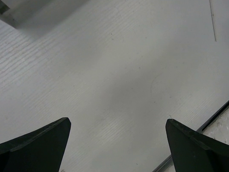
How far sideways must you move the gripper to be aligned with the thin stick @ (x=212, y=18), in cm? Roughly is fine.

Right by 18 cm

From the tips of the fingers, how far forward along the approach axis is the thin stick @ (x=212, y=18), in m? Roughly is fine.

0.25 m

